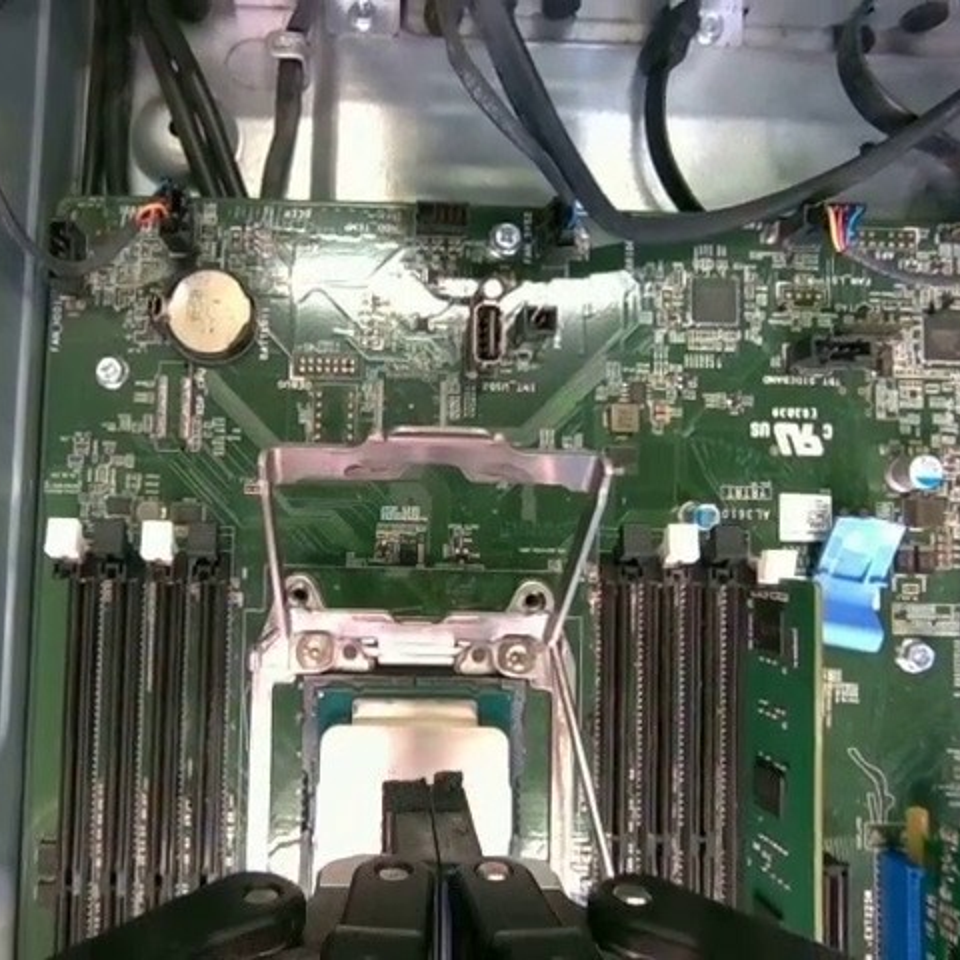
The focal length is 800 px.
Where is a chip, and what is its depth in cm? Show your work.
Position in the image: (947, 331)
Edges: (946, 311), (946, 363)
Size in pixels = 363 - 311 = 52 px
True size ≈ 1.3 cm
Distance from the camera = focal length × true size / size in pixels = 800 × 1.3 / 52 = 20.0 cm
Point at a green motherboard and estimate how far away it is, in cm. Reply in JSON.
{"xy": [755, 391], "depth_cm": 19.3}
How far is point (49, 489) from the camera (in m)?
0.188
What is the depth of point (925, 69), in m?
0.214
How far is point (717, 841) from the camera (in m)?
0.182
